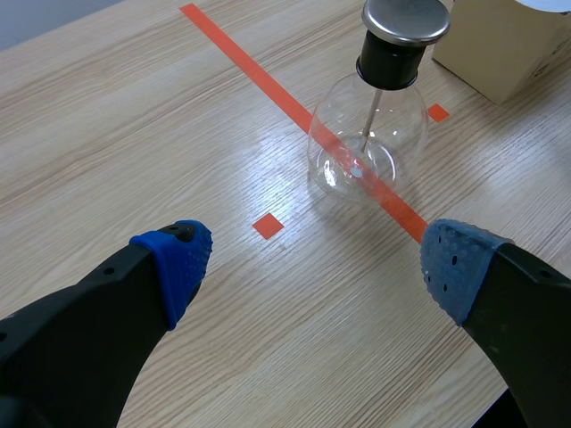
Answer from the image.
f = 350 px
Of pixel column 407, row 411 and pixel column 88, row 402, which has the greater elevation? pixel column 88, row 402
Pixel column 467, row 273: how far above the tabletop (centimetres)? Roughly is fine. roughly 18 centimeters
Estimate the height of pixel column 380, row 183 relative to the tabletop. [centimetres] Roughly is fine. roughly 3 centimeters
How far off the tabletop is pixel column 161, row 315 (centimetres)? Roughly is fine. roughly 17 centimeters
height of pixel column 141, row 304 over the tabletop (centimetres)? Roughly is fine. roughly 18 centimeters
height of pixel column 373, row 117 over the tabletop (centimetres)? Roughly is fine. roughly 9 centimeters
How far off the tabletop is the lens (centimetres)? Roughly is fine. roughly 28 centimeters
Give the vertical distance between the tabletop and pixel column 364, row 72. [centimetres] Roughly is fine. roughly 12 centimeters
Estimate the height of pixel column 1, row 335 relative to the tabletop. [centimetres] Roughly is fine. roughly 21 centimeters
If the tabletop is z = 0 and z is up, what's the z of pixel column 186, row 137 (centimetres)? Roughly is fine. roughly 0 centimeters
